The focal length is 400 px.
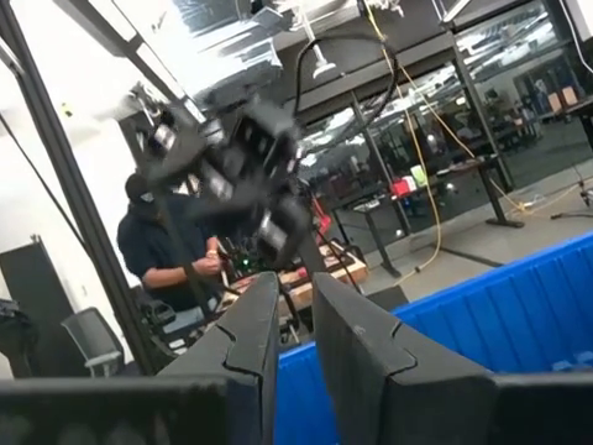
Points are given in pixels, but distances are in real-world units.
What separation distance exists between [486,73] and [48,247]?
16.751ft

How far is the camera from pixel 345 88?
5075 millimetres

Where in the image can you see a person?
[150,249]

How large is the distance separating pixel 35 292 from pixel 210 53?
8.604 feet

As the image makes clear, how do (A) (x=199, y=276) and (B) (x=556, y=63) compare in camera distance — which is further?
(B) (x=556, y=63)

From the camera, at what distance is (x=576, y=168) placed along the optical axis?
4849 mm

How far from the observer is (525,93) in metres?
4.857

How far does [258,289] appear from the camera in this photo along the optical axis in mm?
89

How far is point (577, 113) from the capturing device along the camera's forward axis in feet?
11.750

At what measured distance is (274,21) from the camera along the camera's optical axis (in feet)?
11.435

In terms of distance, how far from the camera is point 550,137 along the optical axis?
4.862 meters

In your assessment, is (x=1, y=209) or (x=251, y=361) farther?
(x=1, y=209)

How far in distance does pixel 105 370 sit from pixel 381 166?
11.954ft

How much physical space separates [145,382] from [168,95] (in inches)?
134.45

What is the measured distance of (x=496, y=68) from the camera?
16.062ft

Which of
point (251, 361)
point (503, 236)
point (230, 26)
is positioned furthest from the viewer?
point (503, 236)

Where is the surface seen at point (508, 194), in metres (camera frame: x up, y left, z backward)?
(0.327, -2.468, -4.891)

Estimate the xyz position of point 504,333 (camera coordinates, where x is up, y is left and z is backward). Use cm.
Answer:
(-14.3, -26.7, -54.0)
